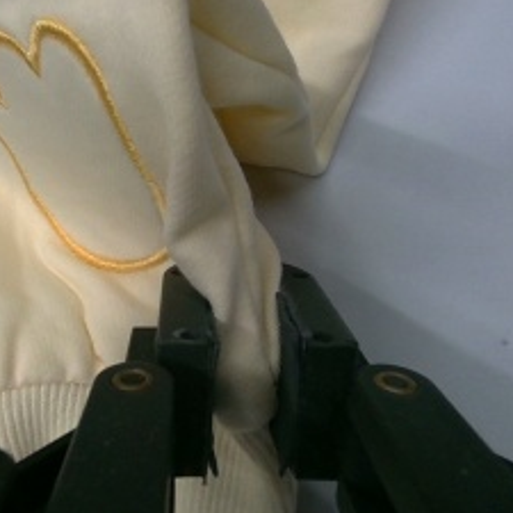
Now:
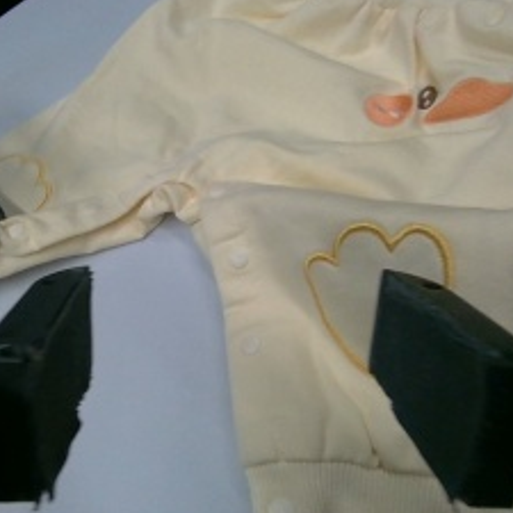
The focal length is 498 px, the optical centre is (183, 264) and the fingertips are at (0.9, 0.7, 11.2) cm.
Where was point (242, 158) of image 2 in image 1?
out of view
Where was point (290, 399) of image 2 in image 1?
out of view
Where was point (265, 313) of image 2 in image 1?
out of view
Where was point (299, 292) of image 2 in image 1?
out of view
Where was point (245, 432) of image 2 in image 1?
out of view
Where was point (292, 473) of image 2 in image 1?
out of view
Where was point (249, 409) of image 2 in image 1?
out of view
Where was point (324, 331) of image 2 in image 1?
[30, 202]
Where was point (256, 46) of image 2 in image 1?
out of view
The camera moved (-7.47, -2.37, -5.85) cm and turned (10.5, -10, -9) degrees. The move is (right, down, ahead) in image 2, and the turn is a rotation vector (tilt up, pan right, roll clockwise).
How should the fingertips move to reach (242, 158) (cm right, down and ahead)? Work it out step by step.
Same point in image 1: out of view, so can't triangulate
Depth ≈ 26.1 cm
Right of the camera = (x − centre x) × depth ÷ focal length = (242 − 183) × 26.1 ÷ 498 = 3.1 cm
Down from the camera = (y − centre y) × depth ÷ focal length = (158 − 264) × 26.1 ÷ 498 = -5.6 cm
Offset = (right, down, depth) − fingertips = (3.1, -5.6, 26.1) − (0.9, 0.7, 11.2) = (2.2, -6.3, 14.9) cm
Between the fingers? no
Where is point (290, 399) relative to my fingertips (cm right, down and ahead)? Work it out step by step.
Same point in image 1: out of view, so can't triangulate
Depth ≈ 18.8 cm
Right of the camera = (x − centre x) × depth ÷ focal length = (290 − 183) × 18.8 ÷ 498 = 4.0 cm
Down from the camera = (y − centre y) × depth ÷ focal length = (399 − 264) × 18.8 ÷ 498 = 5.1 cm
Offset = (right, down, depth) − fingertips = (4.0, 5.1, 18.8) − (0.9, 0.7, 11.2) = (3.1, 4.4, 7.6) cm
Between the fingers? no
